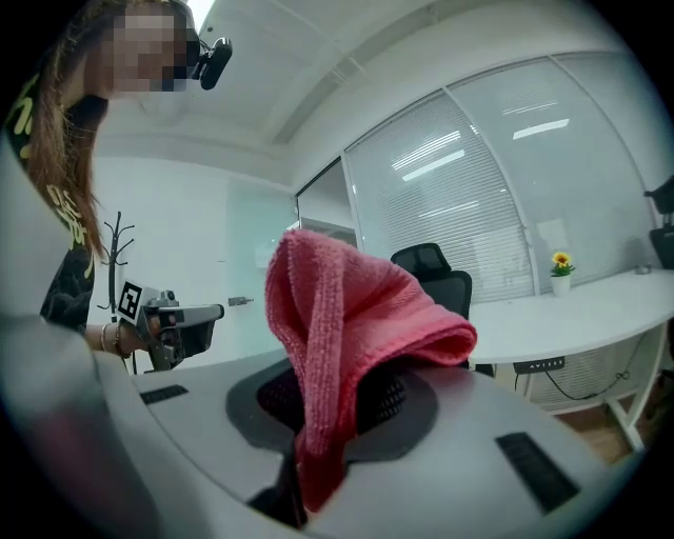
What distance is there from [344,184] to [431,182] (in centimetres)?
84.9

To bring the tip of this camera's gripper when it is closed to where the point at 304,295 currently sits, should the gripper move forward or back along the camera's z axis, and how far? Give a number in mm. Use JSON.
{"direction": "back", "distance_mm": 44}

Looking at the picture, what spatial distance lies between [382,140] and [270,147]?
1.887 metres

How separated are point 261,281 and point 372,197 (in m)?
1.324

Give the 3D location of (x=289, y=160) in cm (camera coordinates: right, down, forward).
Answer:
(-76.2, -168.0, 220.3)

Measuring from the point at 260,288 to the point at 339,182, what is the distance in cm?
136.5

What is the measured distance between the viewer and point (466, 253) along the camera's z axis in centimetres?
79.0

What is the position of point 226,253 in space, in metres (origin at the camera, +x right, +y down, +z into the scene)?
(-1.064, -0.124, 1.357)

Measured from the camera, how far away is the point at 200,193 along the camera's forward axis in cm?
125.6

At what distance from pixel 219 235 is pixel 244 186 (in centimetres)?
69.3

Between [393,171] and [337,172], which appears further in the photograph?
[337,172]

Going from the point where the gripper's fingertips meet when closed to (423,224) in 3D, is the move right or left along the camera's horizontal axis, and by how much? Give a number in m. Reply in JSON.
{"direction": "right", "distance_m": 0.588}

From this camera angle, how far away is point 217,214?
53.13 inches

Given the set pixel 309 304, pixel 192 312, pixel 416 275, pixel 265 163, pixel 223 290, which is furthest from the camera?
pixel 265 163

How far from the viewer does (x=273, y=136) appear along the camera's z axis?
6.458ft

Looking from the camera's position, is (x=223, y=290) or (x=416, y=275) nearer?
(x=416, y=275)

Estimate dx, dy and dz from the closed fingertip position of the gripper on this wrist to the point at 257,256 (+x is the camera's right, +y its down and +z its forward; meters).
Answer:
(-0.825, -0.154, 1.453)

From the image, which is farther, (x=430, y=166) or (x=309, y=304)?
(x=430, y=166)

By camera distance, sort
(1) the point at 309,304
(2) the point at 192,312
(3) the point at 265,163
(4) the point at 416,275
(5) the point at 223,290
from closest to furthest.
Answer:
(1) the point at 309,304 → (2) the point at 192,312 → (4) the point at 416,275 → (5) the point at 223,290 → (3) the point at 265,163

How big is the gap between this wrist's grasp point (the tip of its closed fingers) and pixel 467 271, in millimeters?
1033

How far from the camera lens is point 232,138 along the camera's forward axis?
1.666 m

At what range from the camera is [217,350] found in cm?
112.5

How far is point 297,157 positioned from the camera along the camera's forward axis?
6.645 feet

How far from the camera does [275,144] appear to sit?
2135 millimetres

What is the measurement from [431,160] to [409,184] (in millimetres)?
235

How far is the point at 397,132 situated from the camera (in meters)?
1.033

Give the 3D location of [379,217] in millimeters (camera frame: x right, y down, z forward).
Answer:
(337, -385, 1206)
